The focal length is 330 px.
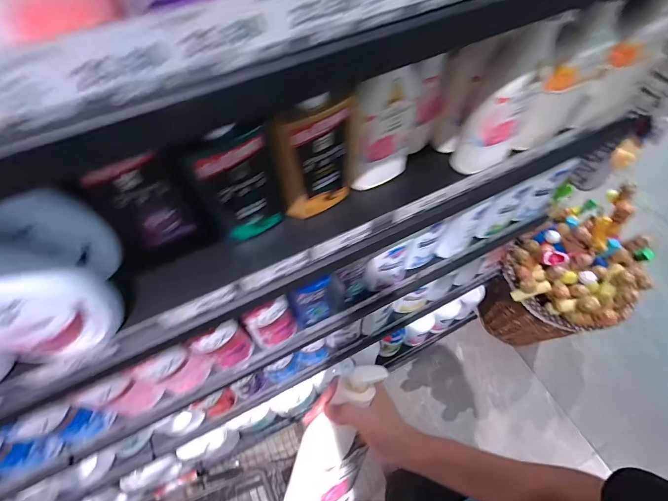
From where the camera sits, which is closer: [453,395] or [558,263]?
[558,263]

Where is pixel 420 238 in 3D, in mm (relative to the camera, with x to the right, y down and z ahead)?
(180, -24, 695)

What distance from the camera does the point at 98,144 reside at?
335mm

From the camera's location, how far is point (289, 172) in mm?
446

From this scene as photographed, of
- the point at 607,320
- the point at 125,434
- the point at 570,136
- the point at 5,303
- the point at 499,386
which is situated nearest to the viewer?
the point at 5,303

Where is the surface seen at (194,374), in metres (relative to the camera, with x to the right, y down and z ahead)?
(-0.279, 0.248, 0.663)

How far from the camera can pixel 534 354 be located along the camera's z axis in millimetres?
1492

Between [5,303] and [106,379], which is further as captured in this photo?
[106,379]

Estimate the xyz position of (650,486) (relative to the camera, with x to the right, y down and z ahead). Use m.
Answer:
(0.248, 0.185, 0.260)

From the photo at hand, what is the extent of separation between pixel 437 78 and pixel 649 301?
1.693 m

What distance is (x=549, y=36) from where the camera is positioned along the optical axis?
1.316ft

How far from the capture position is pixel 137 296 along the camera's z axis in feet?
1.515

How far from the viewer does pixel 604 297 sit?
40.48 inches

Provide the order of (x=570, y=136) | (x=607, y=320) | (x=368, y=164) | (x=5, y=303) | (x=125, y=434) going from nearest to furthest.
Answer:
(x=5, y=303), (x=368, y=164), (x=570, y=136), (x=125, y=434), (x=607, y=320)

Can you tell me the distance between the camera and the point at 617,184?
1.151 m

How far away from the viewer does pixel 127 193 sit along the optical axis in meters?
0.401

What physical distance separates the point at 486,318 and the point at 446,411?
0.450 metres

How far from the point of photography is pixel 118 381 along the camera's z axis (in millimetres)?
537

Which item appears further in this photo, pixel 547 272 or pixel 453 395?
pixel 453 395

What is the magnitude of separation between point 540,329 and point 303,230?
1.073 metres

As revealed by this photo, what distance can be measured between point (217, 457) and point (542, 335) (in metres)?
1.249

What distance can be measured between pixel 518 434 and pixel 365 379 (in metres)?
1.326

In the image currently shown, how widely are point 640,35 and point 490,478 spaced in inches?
25.62
